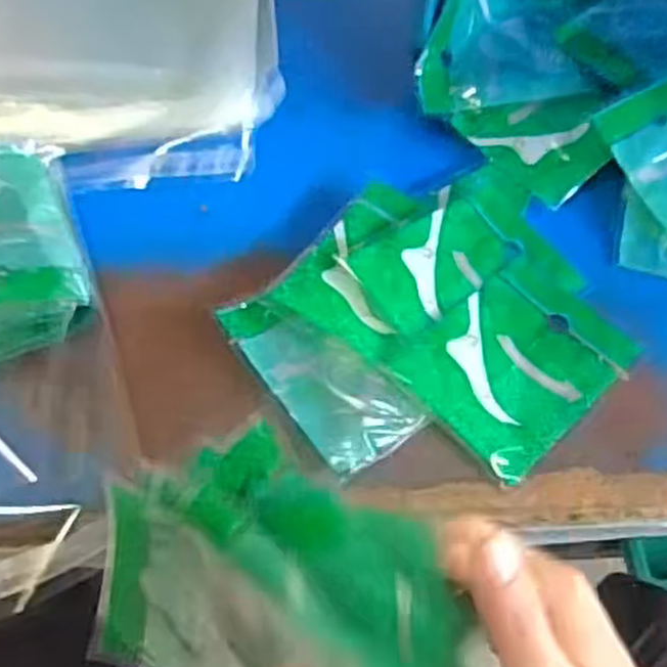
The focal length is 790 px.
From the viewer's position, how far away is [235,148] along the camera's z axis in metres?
0.558

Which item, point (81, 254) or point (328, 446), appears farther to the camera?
point (81, 254)

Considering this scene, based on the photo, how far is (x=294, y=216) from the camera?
1.844ft

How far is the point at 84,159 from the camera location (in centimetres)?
55.1

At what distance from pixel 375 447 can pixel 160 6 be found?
29.51 inches

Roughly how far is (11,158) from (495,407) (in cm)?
34.9

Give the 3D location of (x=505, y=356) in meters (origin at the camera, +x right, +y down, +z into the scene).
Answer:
(0.106, 0.014, 0.487)

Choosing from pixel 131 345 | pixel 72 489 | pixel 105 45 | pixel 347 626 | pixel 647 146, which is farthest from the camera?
pixel 105 45

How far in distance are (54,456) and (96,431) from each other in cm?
2.5

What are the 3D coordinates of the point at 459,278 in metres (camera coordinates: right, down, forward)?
(0.082, -0.036, 0.513)

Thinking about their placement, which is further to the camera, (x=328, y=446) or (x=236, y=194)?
(x=236, y=194)

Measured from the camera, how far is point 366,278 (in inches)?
19.80

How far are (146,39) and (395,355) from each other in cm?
69.3

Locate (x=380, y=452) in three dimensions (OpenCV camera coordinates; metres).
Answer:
(0.026, 0.067, 0.448)

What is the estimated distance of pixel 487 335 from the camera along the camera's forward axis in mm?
493

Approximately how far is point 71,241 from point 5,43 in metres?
0.478

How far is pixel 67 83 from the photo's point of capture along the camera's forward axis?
3.098 ft

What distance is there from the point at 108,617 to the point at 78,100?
2.381 feet

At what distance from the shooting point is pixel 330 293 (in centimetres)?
50.0

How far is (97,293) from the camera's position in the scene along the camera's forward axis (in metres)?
0.497

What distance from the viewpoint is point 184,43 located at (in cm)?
101.9

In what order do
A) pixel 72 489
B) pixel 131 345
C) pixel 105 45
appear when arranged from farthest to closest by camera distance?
pixel 105 45, pixel 131 345, pixel 72 489
